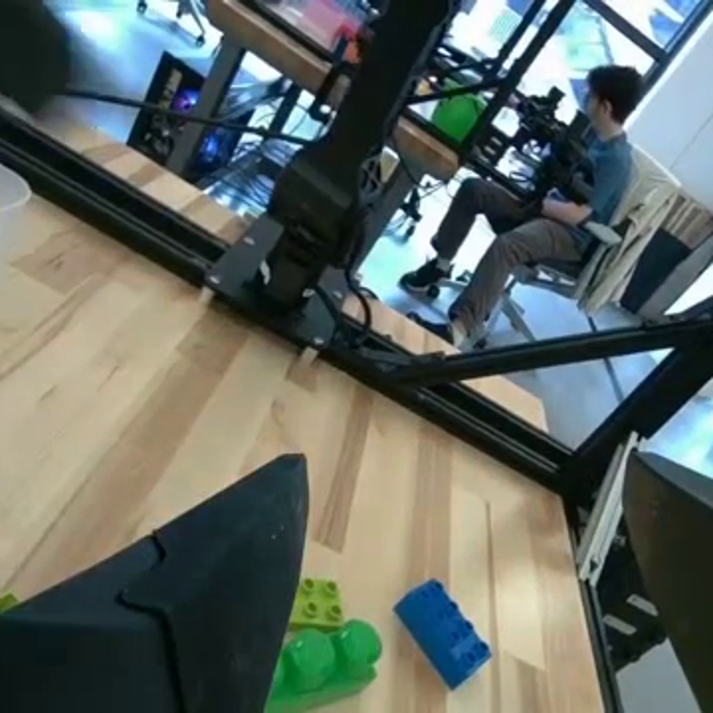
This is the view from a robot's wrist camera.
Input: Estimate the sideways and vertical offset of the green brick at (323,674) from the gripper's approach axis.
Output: Left by 6.0 cm and down by 21.3 cm
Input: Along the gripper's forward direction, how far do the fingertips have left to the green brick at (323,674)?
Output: 16.3 cm
